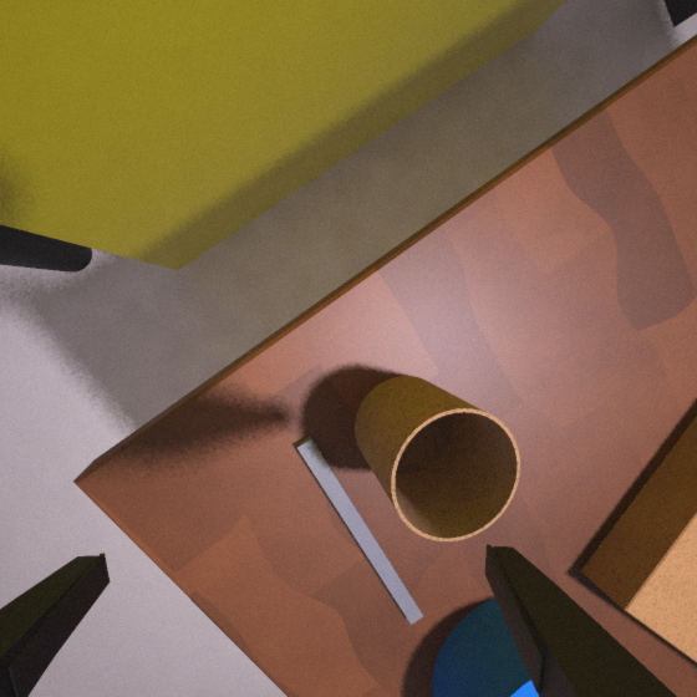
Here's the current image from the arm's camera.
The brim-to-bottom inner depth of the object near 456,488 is 5.7 cm.
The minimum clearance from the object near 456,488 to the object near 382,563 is 1.8 cm.
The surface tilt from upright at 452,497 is 0 deg.
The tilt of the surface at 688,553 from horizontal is 0 deg.
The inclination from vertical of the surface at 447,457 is 2 deg.
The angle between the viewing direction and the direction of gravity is 14 deg.
